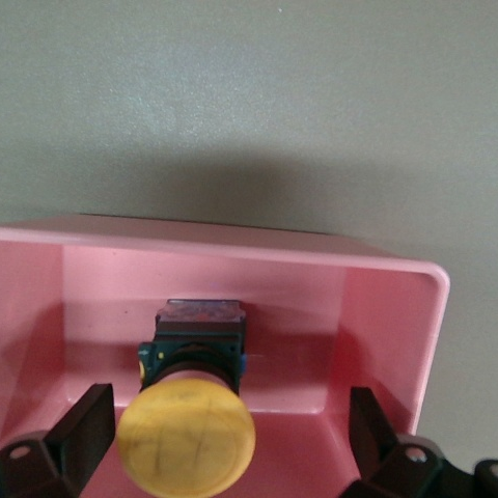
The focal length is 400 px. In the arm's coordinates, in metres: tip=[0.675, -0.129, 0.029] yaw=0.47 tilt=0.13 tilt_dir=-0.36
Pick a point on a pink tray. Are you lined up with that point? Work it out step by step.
Pink tray: pixel (383, 311)
Spot straight below the gripper: (235, 396)
Error right in the picture ≈ 0.057 m
Error up in the picture ≈ 0.037 m
Picture right, in the arm's axes = (cos(yaw), sin(yaw)) = (cos(0.47), sin(0.47)) = (0.892, 0.453)
Picture up, in the arm's axes = (-sin(yaw), cos(yaw)) = (-0.453, 0.892)
Move = error right * picture right + error up * picture up = 0.057 * (0.892, 0.453) + 0.037 * (-0.453, 0.892) = (0.034, 0.059) m
Goal = tip + move = (0.675, -0.129) + (0.034, 0.059) = (0.709, -0.070) m
Distance to move = sqrt(0.034^2 + 0.059^2) = 0.068 m
Lined up (within 0.02 m)? 0.068 >= 0.02, so no
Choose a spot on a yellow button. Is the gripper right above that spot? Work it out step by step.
Yellow button: pixel (187, 436)
Spot straight below the gripper: (235, 396)
Error right in the picture ≈ -0.015 m
Error up in the picture ≈ 0.020 m, ignoring height (the point only appears below the landing spot because of the viewpoint)
Picture right, in the arm's axes = (cos(yaw), sin(yaw)) = (cos(0.47), sin(0.47)) = (0.892, 0.453)
Picture up, in the arm's axes = (-sin(yaw), cos(yaw)) = (-0.453, 0.892)
Move = error right * picture right + error up * picture up = -0.015 * (0.892, 0.453) + 0.020 * (-0.453, 0.892) = (-0.022, 0.011) m
Goal = tip + move = (0.675, -0.129) + (-0.022, 0.011) = (0.653, -0.118) m
Distance to move = sqrt((-0.022)^2 + 0.011^2) = 0.025 m
Lined up (within 0.02 m)? 0.025 >= 0.02, so no
